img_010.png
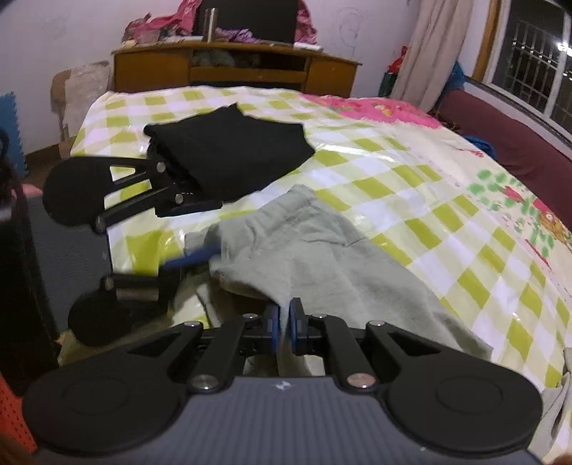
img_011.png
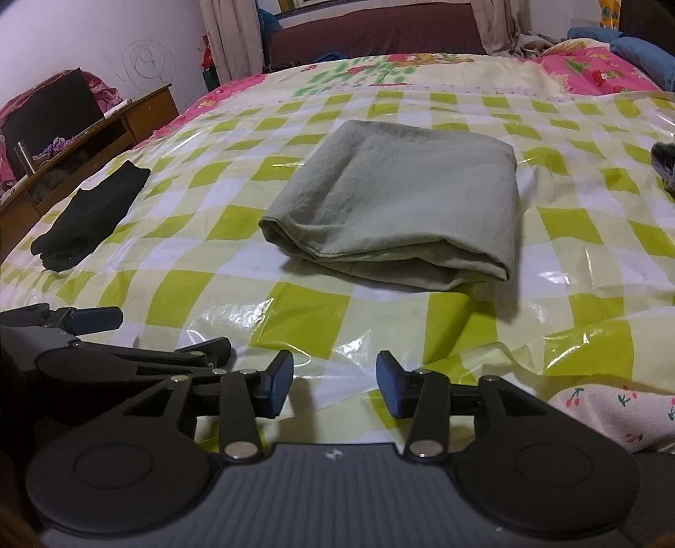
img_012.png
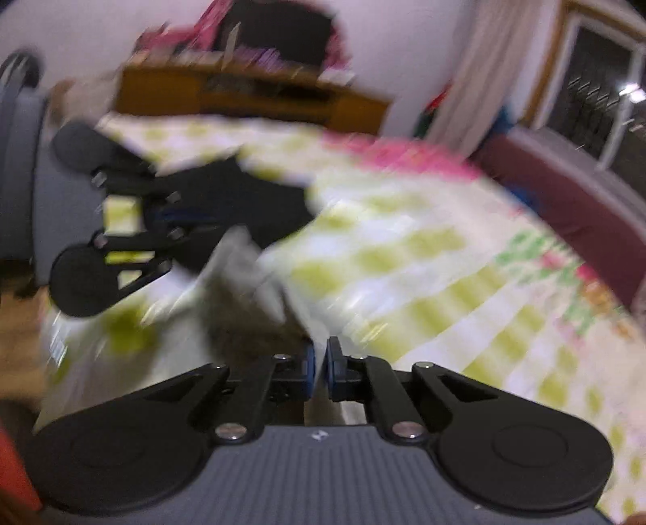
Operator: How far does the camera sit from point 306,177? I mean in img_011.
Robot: 0.248 m
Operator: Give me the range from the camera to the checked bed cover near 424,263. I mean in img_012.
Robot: 0.441 m
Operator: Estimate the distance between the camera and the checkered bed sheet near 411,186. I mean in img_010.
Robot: 0.427 m
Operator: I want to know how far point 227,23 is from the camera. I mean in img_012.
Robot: 1.036 m
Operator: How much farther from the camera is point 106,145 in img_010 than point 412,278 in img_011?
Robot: 0.197 m
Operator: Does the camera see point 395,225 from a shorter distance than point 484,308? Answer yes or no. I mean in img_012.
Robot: No
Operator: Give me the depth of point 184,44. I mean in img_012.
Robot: 1.000 m
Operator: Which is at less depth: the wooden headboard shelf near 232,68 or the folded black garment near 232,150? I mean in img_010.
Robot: The folded black garment
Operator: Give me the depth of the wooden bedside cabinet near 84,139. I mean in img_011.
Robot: 1.026 m
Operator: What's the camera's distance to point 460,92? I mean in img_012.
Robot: 1.852 m
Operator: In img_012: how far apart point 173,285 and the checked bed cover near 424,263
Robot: 0.349 m
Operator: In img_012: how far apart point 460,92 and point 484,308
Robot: 2.194 m
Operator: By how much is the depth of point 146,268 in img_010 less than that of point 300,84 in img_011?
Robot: 0.587 m
